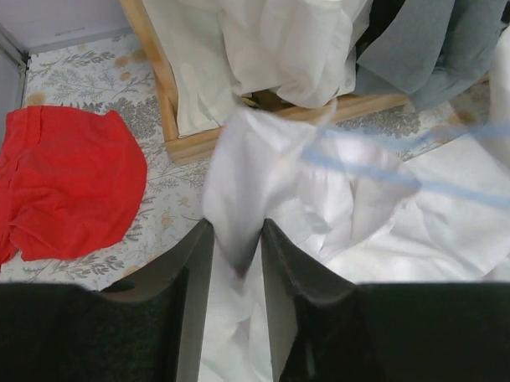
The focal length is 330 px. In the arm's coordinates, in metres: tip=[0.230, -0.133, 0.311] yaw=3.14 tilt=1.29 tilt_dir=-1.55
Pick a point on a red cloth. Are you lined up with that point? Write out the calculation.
Red cloth: pixel (60, 193)
Where the gripper would land if it went straight down: (235, 225)
Error right in the picture: about -0.293 m
Error up in the picture: about 0.139 m
Picture right, in the arm's axes = (cos(yaw), sin(yaw)) = (cos(3.14), sin(3.14)) = (-1.000, 0.002)
Picture up, in the arm's axes = (-sin(yaw), cos(yaw)) = (-0.002, -1.000)
Move = error right * picture right + error up * picture up = -0.293 * (-1.000, 0.002) + 0.139 * (-0.002, -1.000) = (0.293, -0.140) m
New position = tip + move = (0.230, -0.133) + (0.293, -0.140) = (0.523, -0.273) m
Length of the move = sqrt(0.293^2 + (-0.140)^2) = 0.325 m
Lined up (within 0.02 m)? 0.325 >= 0.02, so no
